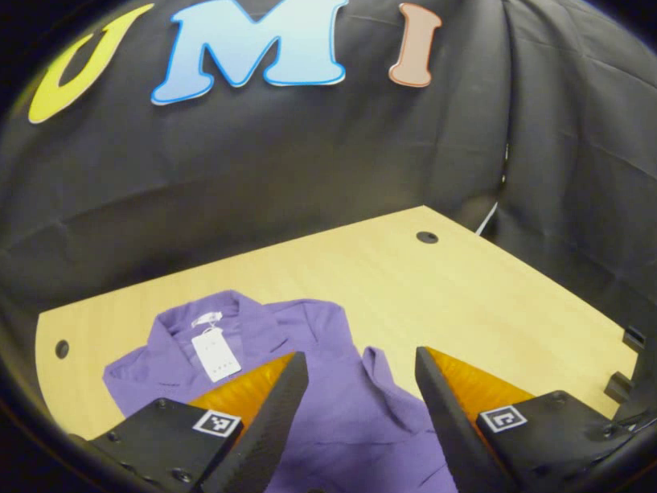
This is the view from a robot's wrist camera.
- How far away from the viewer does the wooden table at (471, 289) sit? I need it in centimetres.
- Somewhere near 44.2cm.
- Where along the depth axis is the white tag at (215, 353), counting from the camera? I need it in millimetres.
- Maybe 319mm.
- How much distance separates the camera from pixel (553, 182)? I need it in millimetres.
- 482mm.
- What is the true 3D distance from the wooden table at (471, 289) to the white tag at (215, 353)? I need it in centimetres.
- roughly 47.4cm
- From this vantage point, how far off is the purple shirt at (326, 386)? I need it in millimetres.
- It's 283mm away.
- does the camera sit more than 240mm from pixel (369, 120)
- yes
